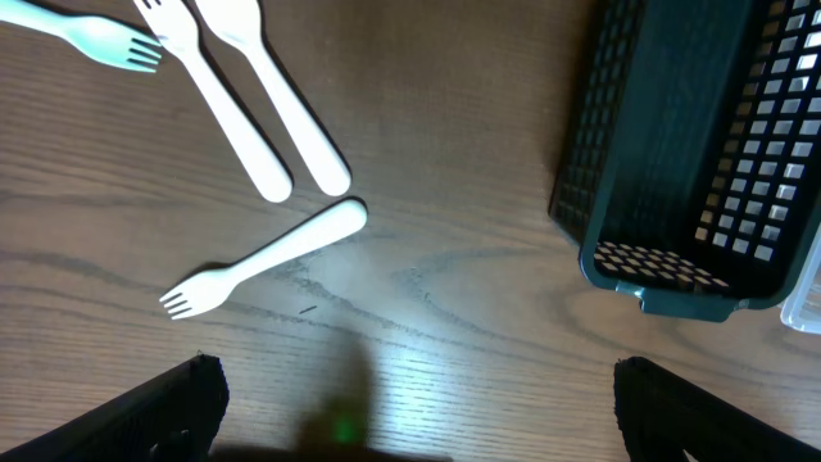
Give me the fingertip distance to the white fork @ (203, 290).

24.5 centimeters.

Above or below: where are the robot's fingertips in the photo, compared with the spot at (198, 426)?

Above.

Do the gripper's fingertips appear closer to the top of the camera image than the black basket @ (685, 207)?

No.

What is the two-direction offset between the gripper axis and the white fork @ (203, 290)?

14.7 centimeters left; 9.3 centimeters down.

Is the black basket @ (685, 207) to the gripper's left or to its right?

Right.

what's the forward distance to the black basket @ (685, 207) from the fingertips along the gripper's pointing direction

21.0 centimeters.

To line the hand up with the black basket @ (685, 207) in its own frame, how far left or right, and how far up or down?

19.9 centimeters right; 4.5 centimeters down.

